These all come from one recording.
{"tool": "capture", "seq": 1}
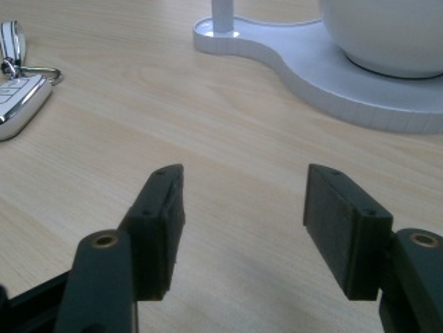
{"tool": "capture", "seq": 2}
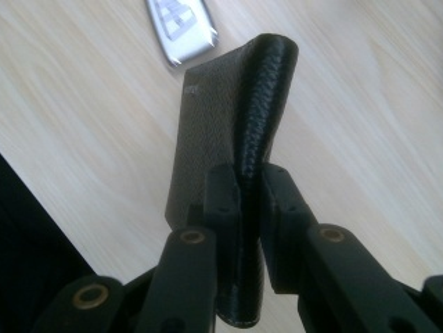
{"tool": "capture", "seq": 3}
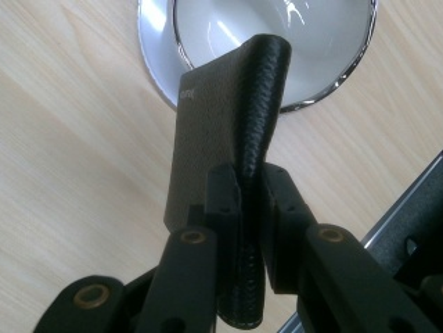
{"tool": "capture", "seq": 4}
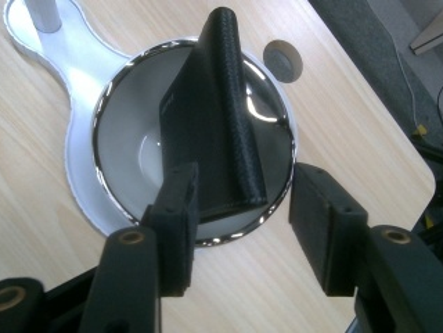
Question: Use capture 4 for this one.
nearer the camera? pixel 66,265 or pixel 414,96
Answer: pixel 66,265

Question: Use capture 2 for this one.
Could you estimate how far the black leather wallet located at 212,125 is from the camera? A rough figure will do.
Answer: 13 centimeters

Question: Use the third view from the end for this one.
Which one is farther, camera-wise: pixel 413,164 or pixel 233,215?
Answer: pixel 413,164

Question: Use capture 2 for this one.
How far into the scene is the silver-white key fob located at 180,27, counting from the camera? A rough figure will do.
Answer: 20 centimeters

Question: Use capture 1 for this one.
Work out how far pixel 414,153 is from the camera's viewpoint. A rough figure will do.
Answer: 18 centimeters

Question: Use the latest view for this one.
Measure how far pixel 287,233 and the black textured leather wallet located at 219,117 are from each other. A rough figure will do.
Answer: 20 centimeters

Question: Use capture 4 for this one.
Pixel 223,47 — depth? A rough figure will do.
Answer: 15 centimeters

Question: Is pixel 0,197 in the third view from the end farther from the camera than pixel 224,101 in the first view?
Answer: yep

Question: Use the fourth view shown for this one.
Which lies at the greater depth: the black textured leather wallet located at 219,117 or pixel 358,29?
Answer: pixel 358,29

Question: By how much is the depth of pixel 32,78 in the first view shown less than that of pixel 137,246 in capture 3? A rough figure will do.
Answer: 6 centimeters

